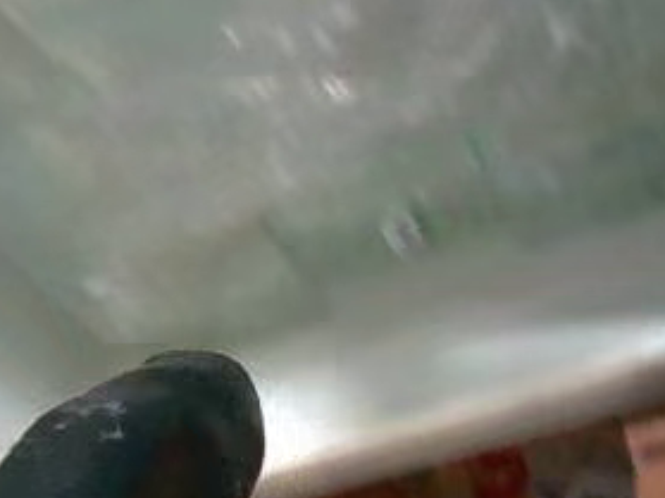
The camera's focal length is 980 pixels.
Q: Please report the distance between the lens and the spot at pixel 222,396. Answer in a sentence.
A: In this image, the depth of the spot at pixel 222,396 is roughly 3.7 inches.
Q: What's the depth to the spot at pixel 232,303? Answer in a sentence.
A: In camera coordinates, the spot at pixel 232,303 has a depth of 20.7 inches.
Q: Does the spot at pixel 86,315 appear closer to the camera than the spot at pixel 46,55 in this picture?
A: no
Q: In this picture, how far from the camera is the spot at pixel 158,144? Answer in a sentence.
A: The estimated depth of the spot at pixel 158,144 from the camera is 18.2 inches.
Q: How long would a straight line from the spot at pixel 46,55 to the spot at pixel 473,418 be? Answer in a sentence.
A: The spot at pixel 473,418 lies at a distance from the spot at pixel 46,55 of about 9.4 inches.
Q: Can you tell how far the spot at pixel 27,313 is from the camera? Answer in a sentence.
A: The spot at pixel 27,313 is at a depth of 20.4 inches.
